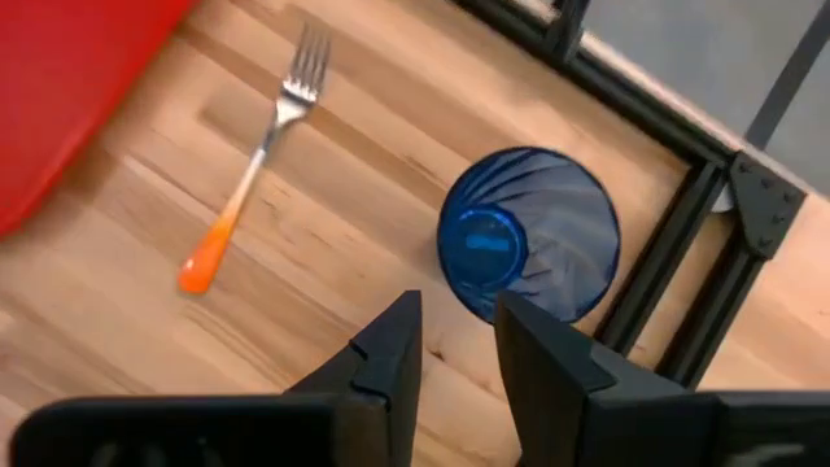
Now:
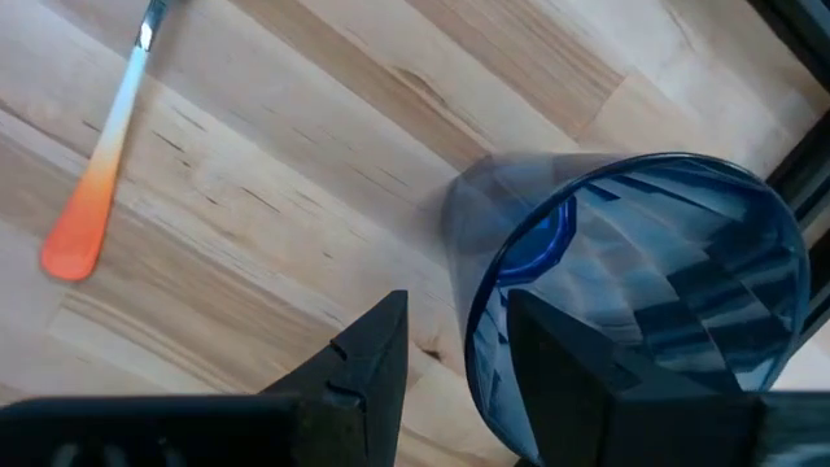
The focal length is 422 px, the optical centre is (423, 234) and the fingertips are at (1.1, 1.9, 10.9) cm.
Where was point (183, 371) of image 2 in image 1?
[255, 369]
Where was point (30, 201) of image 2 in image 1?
[176, 241]
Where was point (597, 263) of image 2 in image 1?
[546, 272]
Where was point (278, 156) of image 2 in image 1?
[333, 211]
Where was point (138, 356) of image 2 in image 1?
[226, 355]
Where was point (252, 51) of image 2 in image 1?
[322, 152]
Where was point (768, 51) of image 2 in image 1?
[637, 140]
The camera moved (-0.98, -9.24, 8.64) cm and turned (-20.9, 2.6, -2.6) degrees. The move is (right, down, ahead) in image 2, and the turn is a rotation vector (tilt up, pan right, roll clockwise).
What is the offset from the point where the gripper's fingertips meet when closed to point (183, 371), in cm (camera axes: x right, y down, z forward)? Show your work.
Same point in image 1: (255, 369)
Lens distortion: small
Without the rotation = (255, 369) rotated by (20.9, -2.6, 2.6) degrees = (238, 204)
Parallax in y = 204 − 371 = -167 px
Pixels from centre = 204 − 234 = -30 px
Depth = (focal length × move down − pixels from centre × move ahead) / parallax = (422 × (-9.24) − (-30) × 8.64) / (-167) = (-3899.28 − (-259.2)) / (-167) = -3640.08 / (-167) = 21.8 cm
Right of the camera ≈ -12.5 cm
Down from the camera ≈ 7.2 cm
Offset = (right, down, depth) − fingertips = (-12.5, 7.2, 21.8) − (1.1, 1.9, 10.9) = (-13.6, 5.3, 10.9) cm
Would closing now pinch that exact spot? no
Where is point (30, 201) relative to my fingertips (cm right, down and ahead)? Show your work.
Same point in image 1: (176, 241)
Lens distortion: small
Without the rotation = (176, 241) rotated by (20.9, -2.6, 2.6) degrees = (134, 65)
Parallax in y = 65 − 201 = -136 px
Pixels from centre = 65 − 234 = -169 px
Depth = (focal length × move down − pixels from centre × move ahead) / parallax = (422 × (-9.24) − (-169) × 8.64) / (-136) = (-3899.28 − (-1460.16)) / (-136) = -2439.12 / (-136) = 17.9 cm
Right of the camera ≈ -16.9 cm
Down from the camera ≈ -1.4 cm
Offset = (right, down, depth) − fingertips = (-16.9, -1.4, 17.9) − (1.1, 1.9, 10.9) = (-18.0, -3.3, 7.0) cm
Would closing now pinch that exact spot? no
